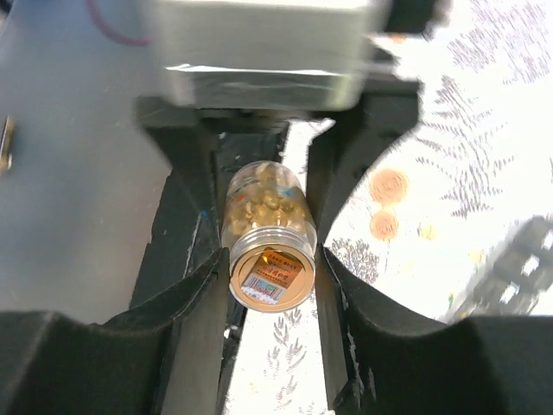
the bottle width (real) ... 47mm
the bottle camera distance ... 150mm
